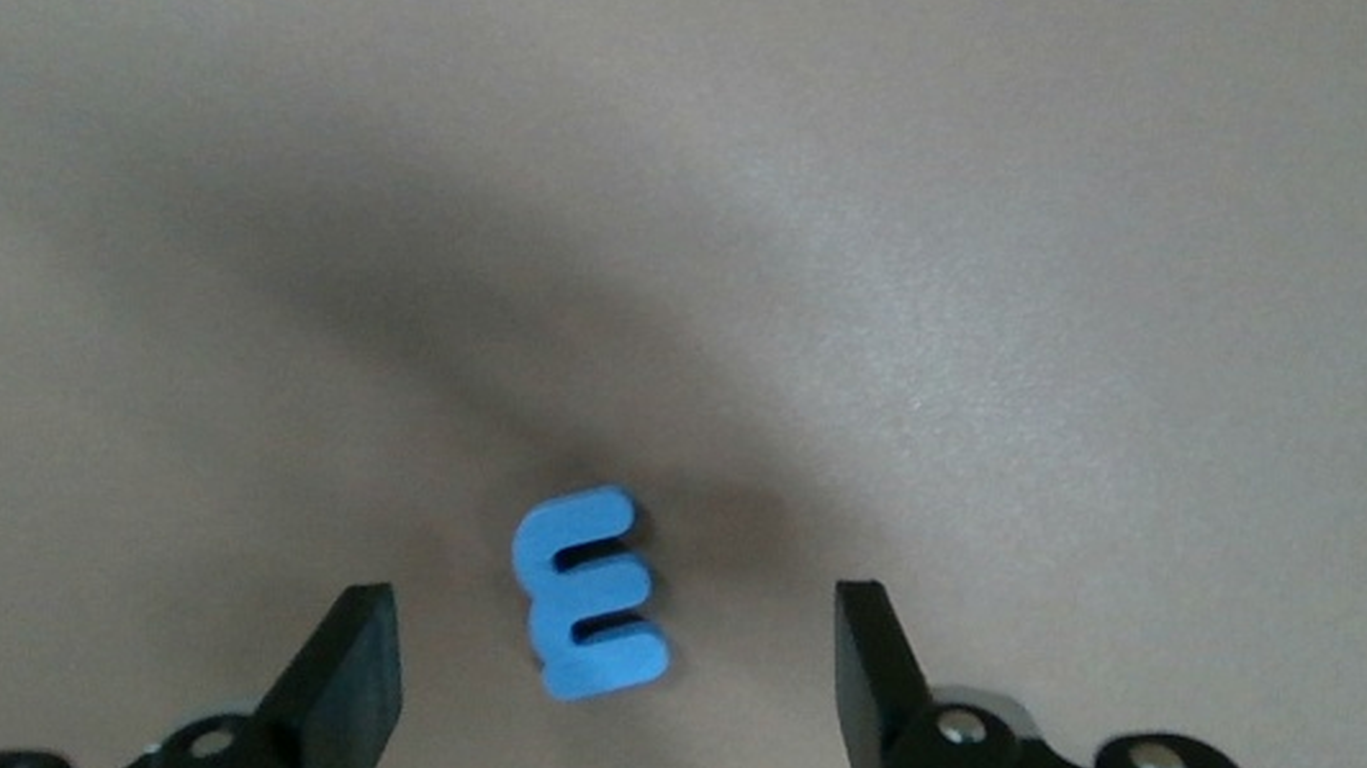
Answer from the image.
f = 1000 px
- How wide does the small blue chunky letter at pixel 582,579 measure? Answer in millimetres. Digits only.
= 22
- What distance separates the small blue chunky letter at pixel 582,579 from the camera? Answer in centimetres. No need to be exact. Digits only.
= 18
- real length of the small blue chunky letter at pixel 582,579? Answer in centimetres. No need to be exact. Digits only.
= 4
